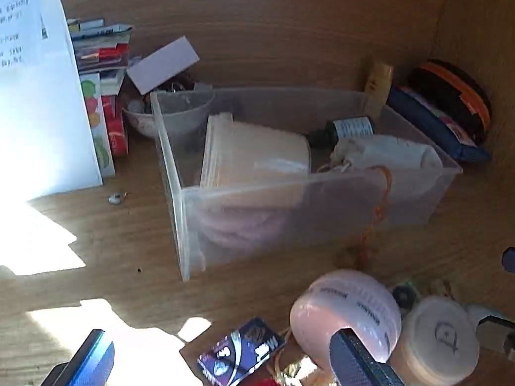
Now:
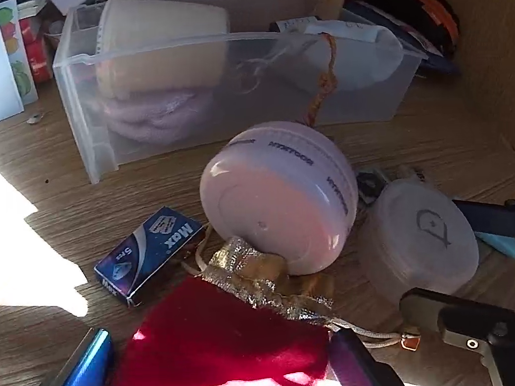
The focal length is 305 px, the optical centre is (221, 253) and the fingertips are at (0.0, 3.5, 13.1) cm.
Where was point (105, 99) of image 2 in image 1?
[200, 210]
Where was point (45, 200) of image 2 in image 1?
[140, 289]
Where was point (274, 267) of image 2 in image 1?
[328, 380]
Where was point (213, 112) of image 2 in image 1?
[287, 227]
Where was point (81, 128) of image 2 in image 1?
[184, 240]
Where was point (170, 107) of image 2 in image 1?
[254, 223]
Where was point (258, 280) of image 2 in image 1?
out of view
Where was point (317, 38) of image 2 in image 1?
[376, 167]
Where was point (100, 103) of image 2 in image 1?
[195, 212]
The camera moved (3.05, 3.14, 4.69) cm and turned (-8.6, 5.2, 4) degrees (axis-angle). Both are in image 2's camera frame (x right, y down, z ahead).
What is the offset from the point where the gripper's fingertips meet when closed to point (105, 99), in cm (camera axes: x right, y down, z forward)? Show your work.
Match in image 1: (200, 210)
Lens distortion: too large to triangulate
Depth by eye ≈ 12.7 cm
Right of the camera ≈ -5.6 cm
Down from the camera ≈ -7.5 cm
From the fingertips = (right, down, depth) - fingertips = (-5.6, -7.5, 12.7) - (0.0, 3.5, 13.1) = (-5.6, -11.0, -0.4) cm
Is that point where the fingertips would close? no
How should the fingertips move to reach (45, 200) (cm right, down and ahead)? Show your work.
Match in image 1: (140, 289)
Lens distortion: too large to triangulate
Depth by eye ≈ 16.2 cm
Right of the camera ≈ -10.7 cm
Down from the camera ≈ -3.2 cm
From the fingertips = (right, down, depth) - fingertips = (-10.7, -3.2, 16.2) - (0.0, 3.5, 13.1) = (-10.7, -6.7, 3.1) cm
Is that point where the fingertips would close? no
